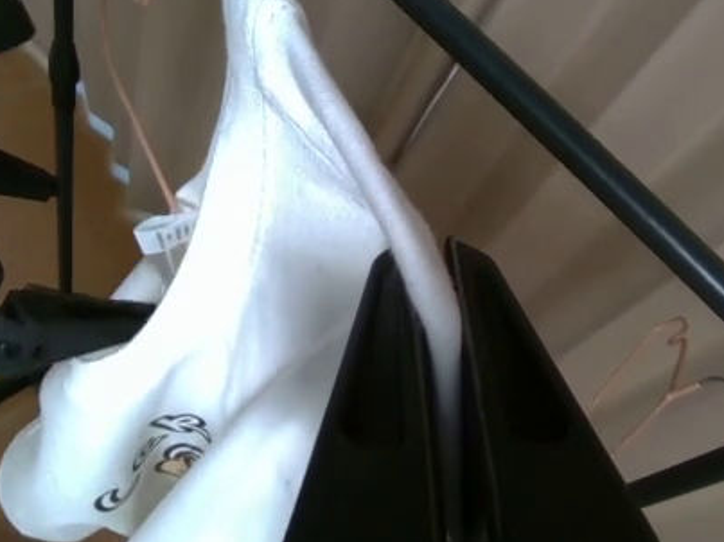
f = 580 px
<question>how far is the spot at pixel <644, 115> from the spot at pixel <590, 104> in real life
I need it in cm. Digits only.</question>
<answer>5.9</answer>
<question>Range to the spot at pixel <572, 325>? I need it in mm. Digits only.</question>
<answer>846</answer>
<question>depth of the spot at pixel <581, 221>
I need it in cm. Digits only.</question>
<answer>72.9</answer>
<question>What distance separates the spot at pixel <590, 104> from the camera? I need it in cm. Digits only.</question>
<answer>62.7</answer>
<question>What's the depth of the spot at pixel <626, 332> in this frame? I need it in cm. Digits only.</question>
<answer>78.8</answer>
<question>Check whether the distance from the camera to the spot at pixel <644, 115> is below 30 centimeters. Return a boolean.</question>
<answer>false</answer>
